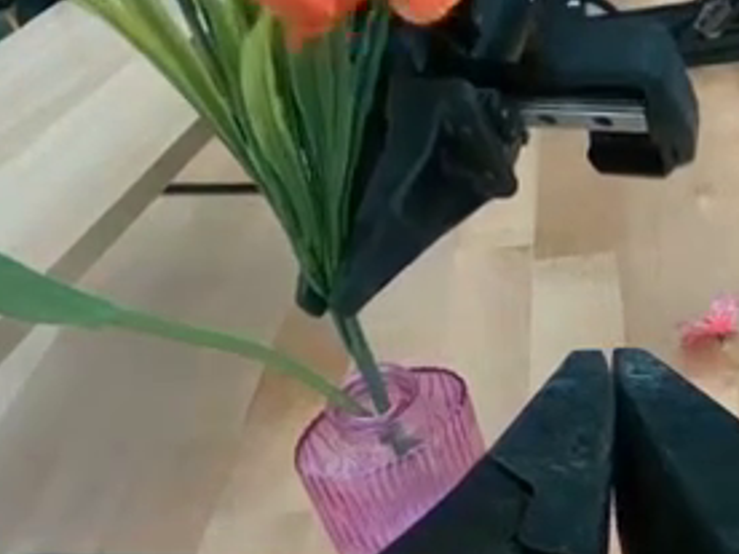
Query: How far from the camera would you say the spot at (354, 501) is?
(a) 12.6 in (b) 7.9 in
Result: a
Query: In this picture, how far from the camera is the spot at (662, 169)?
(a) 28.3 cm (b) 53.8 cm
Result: a
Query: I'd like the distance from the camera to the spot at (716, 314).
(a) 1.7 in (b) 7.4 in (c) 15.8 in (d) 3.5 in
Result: c
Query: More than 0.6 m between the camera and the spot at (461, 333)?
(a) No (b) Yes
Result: a
